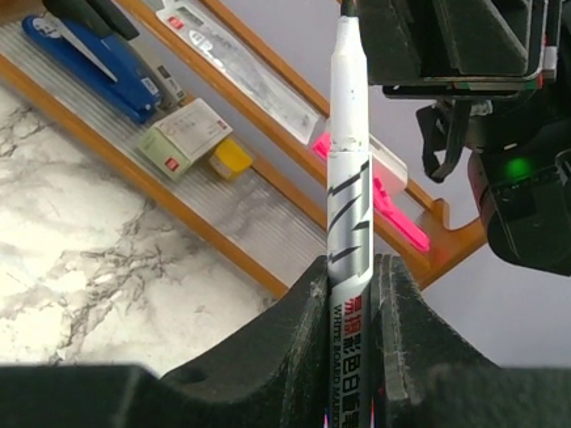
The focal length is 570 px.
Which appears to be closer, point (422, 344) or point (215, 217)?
point (422, 344)

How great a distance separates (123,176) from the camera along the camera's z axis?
1.980 ft

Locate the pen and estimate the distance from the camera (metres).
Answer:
(349, 139), 0.129 metres

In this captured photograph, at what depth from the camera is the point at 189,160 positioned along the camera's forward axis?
0.608 m

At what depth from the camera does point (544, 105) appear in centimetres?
26.9

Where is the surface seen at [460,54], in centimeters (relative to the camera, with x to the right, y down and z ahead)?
(5.2, -4.8, 16.3)

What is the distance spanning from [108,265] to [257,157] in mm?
272

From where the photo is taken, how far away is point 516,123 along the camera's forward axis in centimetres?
27.2

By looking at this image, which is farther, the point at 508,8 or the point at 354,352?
the point at 508,8

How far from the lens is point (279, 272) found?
0.657 m

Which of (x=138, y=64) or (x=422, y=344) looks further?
(x=138, y=64)

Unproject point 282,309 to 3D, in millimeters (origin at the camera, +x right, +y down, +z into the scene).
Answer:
(0, 17, 106)

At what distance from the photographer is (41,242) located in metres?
0.498

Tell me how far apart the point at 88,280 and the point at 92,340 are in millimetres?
55

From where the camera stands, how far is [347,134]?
130 mm

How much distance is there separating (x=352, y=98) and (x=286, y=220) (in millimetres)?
593

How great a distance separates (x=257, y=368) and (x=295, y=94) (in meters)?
0.533

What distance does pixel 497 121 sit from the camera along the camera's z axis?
0.268 meters
